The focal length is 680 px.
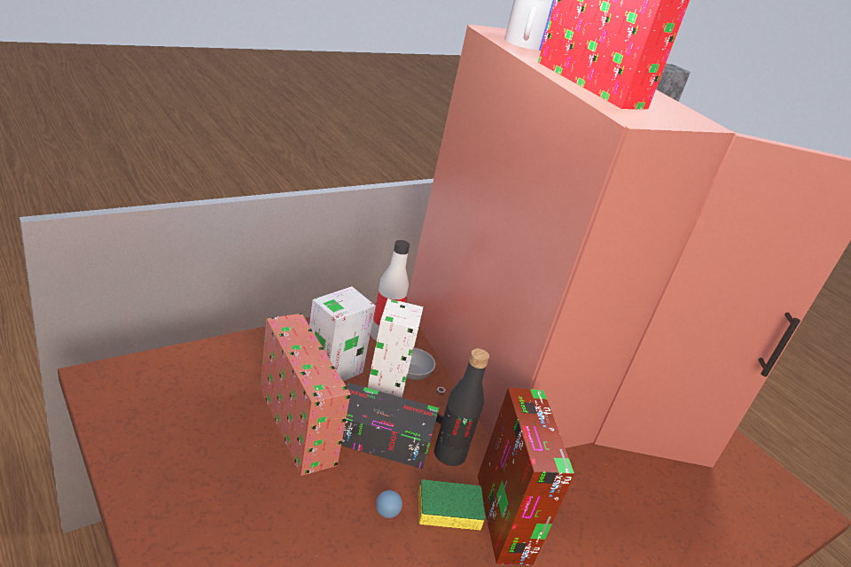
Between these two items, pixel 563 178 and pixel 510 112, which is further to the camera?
pixel 510 112

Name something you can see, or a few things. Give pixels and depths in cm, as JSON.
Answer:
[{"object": "box", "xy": [303, 393], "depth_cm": 106.6}]

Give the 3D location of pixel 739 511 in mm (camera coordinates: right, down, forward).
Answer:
(576, 419, 1255)

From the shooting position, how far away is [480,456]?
48.94 inches

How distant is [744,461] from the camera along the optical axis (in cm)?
137.5

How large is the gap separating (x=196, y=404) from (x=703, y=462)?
3.159 ft

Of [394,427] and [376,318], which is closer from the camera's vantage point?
[394,427]

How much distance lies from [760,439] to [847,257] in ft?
7.42

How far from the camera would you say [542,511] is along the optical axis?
99.9 cm

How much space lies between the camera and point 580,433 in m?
1.30

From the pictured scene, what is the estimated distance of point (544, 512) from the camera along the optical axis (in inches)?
39.39

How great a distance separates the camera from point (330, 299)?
1270 mm

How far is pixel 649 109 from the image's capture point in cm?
101.6

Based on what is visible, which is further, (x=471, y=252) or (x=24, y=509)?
(x=24, y=509)

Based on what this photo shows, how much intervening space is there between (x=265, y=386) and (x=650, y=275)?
0.70 m

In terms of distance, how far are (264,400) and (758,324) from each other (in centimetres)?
87.5

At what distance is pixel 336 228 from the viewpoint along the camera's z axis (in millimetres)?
1648

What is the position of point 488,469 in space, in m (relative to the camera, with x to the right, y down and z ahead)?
(0.106, 0.310, 1.142)
